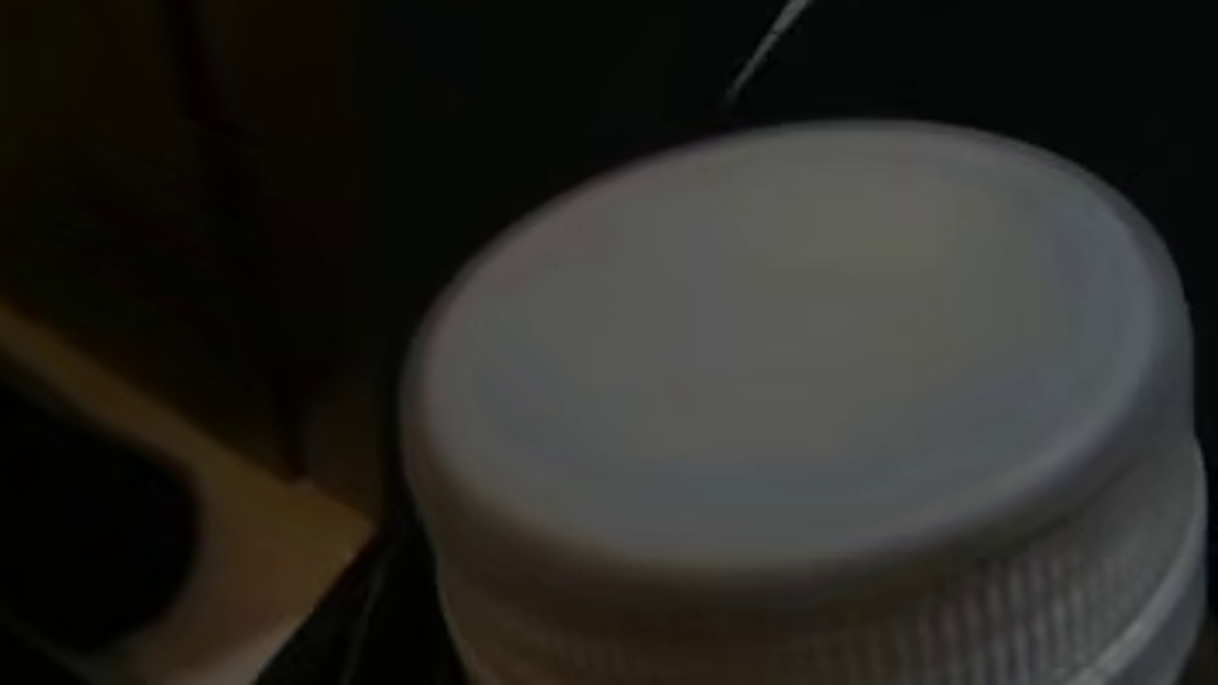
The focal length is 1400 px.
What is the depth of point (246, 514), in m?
0.681
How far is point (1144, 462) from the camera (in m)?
0.061
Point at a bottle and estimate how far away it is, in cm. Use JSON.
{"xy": [803, 428], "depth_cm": 6.1}
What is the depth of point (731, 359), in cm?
6.4
